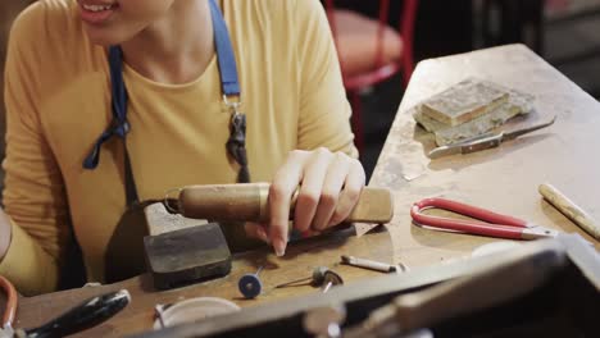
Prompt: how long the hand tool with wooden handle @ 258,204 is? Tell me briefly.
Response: 8.3 in end to end.

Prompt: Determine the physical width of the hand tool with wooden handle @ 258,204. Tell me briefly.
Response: Around 1.4 in across.

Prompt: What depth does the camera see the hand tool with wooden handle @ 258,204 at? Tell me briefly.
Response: 46.9 in, roughly.

